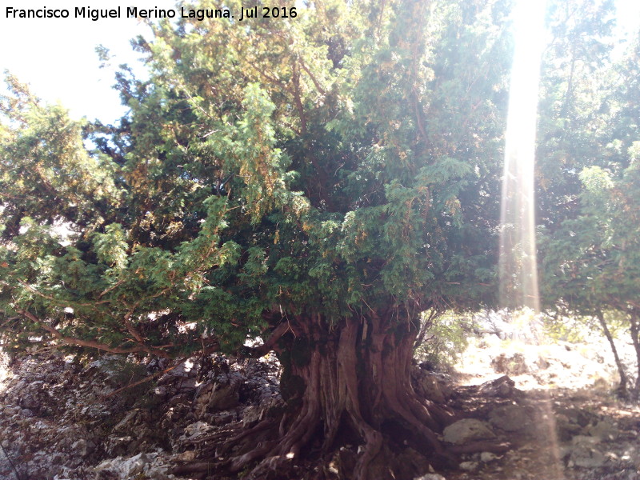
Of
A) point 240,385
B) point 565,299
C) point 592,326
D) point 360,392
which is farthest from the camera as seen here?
point 240,385

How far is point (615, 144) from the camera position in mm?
6637

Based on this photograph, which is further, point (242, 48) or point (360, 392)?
point (360, 392)

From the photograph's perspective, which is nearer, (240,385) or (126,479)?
(126,479)

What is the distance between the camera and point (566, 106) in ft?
23.7

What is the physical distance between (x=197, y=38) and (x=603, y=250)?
278 inches

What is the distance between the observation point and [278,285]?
19.2 feet

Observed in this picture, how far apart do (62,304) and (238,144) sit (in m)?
3.17

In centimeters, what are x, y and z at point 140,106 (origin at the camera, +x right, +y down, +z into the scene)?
(-299, -222, 679)

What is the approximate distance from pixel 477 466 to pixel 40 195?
8914 millimetres

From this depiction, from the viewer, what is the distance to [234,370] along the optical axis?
13.1 meters

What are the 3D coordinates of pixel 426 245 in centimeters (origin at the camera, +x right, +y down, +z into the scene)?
(167, 8, 643)

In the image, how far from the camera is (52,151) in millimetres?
6676

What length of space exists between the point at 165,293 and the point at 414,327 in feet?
18.7

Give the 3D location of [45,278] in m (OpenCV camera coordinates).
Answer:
(-3.71, 0.51, 5.50)

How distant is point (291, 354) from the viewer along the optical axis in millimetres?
8641

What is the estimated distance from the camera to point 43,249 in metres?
5.73

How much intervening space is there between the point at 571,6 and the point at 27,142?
362 inches

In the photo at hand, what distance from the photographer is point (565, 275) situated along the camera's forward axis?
5703 millimetres

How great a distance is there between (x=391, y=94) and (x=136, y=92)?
583 cm

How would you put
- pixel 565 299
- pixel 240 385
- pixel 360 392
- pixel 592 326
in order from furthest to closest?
pixel 240 385 > pixel 592 326 > pixel 360 392 > pixel 565 299

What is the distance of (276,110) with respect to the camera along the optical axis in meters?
7.44

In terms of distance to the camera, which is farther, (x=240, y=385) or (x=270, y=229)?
(x=240, y=385)
